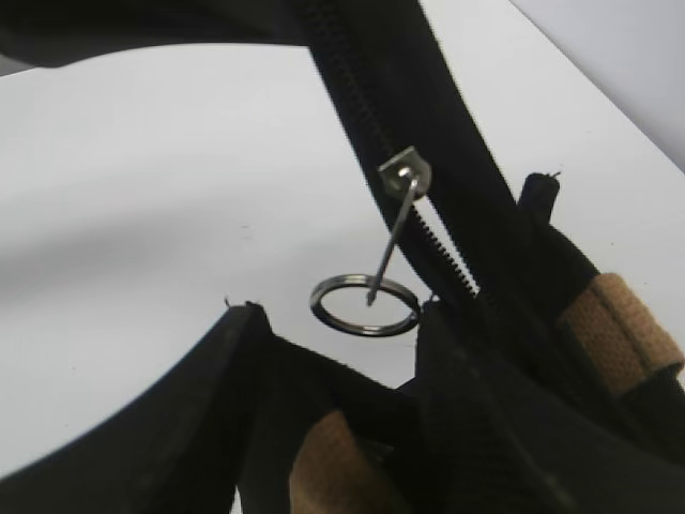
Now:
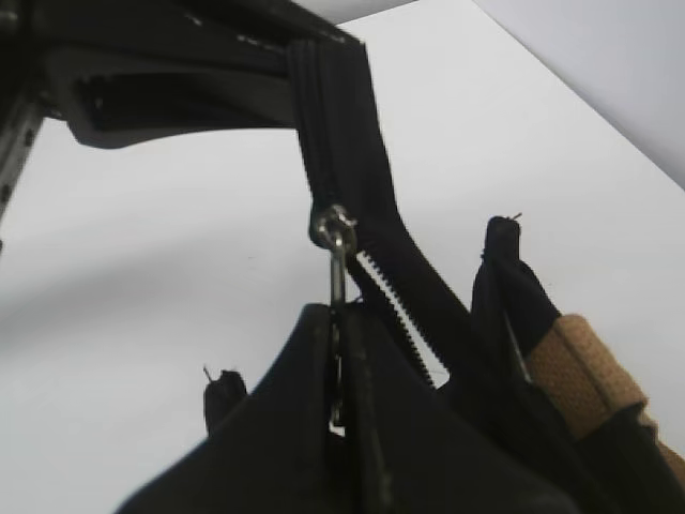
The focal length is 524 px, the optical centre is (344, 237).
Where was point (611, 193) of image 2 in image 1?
[625, 179]
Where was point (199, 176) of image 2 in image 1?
[205, 142]
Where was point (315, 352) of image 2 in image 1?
on the gripper
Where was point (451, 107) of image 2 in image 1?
[465, 86]
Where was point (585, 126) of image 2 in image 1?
[602, 112]
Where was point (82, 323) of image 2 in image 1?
[81, 284]
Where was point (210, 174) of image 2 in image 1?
[216, 140]
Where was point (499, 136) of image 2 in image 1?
[513, 117]
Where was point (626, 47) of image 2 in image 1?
[647, 34]
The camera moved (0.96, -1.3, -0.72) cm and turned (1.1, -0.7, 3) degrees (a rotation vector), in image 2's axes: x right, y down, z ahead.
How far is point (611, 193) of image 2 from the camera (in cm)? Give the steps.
In image 1: (625, 179)
Lens distortion: small
Without the rotation = (625, 179) rotated by (-1.1, 0.7, -3) degrees = (629, 174)
Shift in y = 174 - 193 = -19 px
Pixels from centre = 174 - 237 = -63 px
Depth = (focal length · move down - pixels from centre · move ahead) / shift = (524 · (-1.3) - (-63) · (-0.72)) / (-19) = (-681.2 - 45.36) / (-19) = -726.56 / (-19) = 38.2 cm
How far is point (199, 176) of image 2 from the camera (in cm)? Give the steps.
In image 1: (205, 142)
Lens distortion: small
Without the rotation = (205, 142) rotated by (-1.1, 0.7, -3) degrees = (208, 160)
Shift in y = 160 - 176 = -16 px
Pixels from centre = 160 - 237 = -77 px
Depth = (focal length · move down - pixels from centre · move ahead) / shift = (524 · (-1.3) - (-77) · (-0.72)) / (-16) = (-681.2 - 55.44) / (-16) = -736.64 / (-16) = 46.0 cm
